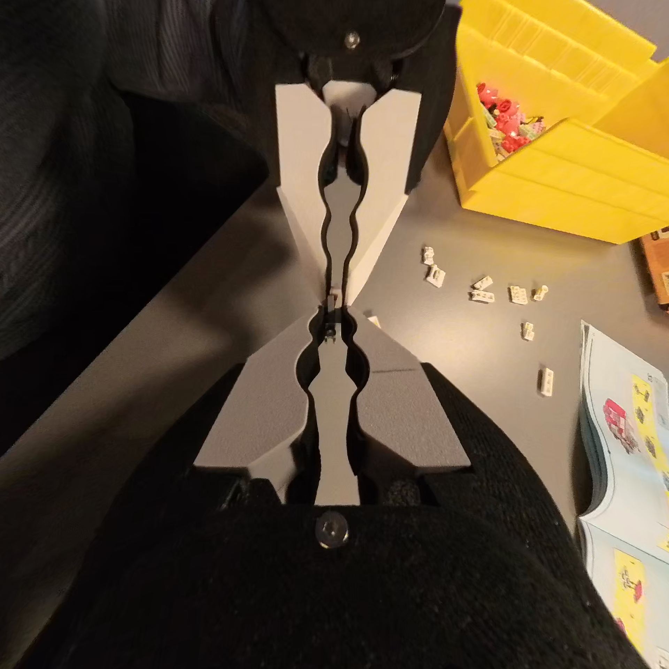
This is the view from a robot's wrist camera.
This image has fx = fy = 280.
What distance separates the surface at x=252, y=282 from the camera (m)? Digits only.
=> 0.192
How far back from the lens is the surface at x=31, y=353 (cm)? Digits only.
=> 20.9
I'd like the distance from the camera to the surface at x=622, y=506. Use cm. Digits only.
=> 21.5
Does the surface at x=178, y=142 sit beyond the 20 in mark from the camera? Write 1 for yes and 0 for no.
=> 0
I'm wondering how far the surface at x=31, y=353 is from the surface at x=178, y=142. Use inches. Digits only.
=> 8.8
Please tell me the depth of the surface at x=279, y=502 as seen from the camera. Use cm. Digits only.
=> 6.0
